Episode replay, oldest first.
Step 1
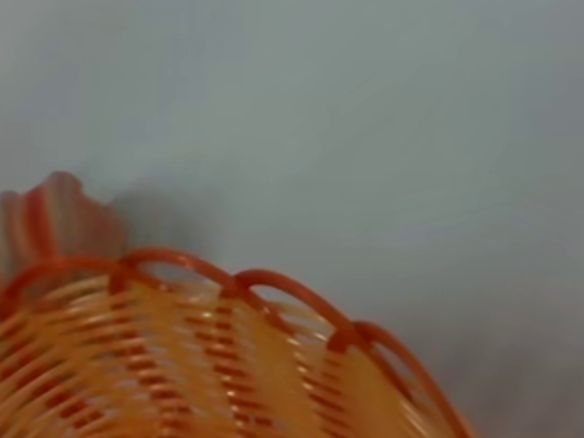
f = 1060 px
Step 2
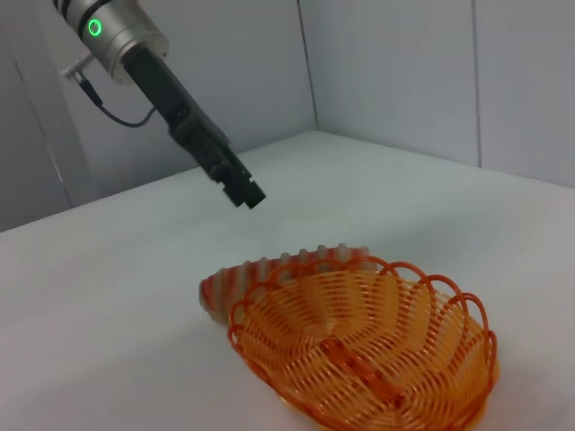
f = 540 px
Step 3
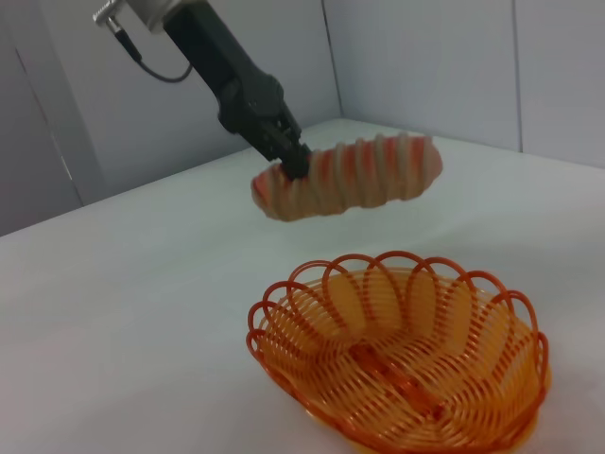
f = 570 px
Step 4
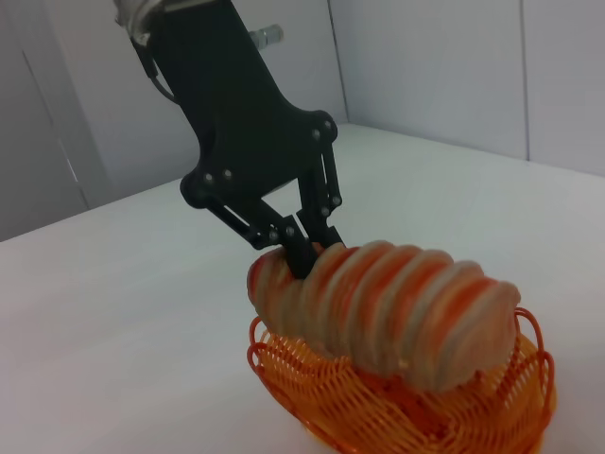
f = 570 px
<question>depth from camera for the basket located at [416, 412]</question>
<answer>Around 31.3 cm</answer>
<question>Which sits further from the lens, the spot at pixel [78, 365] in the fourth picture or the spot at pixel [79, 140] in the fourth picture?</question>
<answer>The spot at pixel [79, 140] in the fourth picture</answer>
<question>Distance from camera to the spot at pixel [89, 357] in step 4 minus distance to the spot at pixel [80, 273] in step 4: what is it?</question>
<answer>Around -16.5 cm</answer>
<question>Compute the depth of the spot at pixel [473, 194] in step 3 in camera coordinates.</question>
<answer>Around 56.5 cm</answer>
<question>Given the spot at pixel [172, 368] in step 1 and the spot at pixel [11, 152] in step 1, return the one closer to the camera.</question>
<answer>The spot at pixel [172, 368] in step 1</answer>
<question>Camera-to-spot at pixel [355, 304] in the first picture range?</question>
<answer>Around 29.7 cm</answer>
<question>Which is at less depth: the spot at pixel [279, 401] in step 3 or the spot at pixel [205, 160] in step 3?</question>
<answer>The spot at pixel [279, 401] in step 3</answer>
